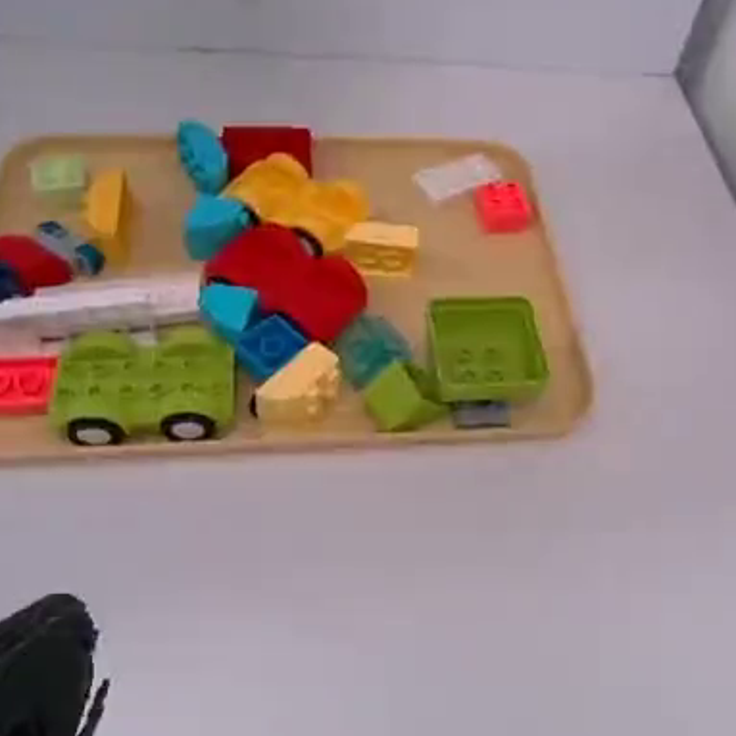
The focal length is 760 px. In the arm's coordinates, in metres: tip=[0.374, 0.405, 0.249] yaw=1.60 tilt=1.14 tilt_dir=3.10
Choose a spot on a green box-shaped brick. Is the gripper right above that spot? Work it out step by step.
Green box-shaped brick: pixel (489, 350)
Going straight down, the gripper lands: below the picture
Offset right in the picture ≈ 0.058 m
Offset up in the picture ≈ 0.248 m
Picture right, in the arm's axes = (cos(yaw), sin(yaw)) = (cos(1.60), sin(1.60)) = (-0.029, 1.000)
Picture up, in the arm's axes = (-sin(yaw), cos(yaw)) = (-1.000, -0.029)
Move = offset right · picture right + offset up · picture up = 0.058 · (-0.029, 1.000) + 0.248 · (-1.000, -0.029) = (-0.250, 0.051) m
Target = tip + move = (0.374, 0.405) + (-0.250, 0.051) = (0.124, 0.456) m
Distance to move = √((-0.250)² + 0.051²) = 0.255 m
Lined up (within 0.02 m)? 0.255 ≥ 0.02, so no
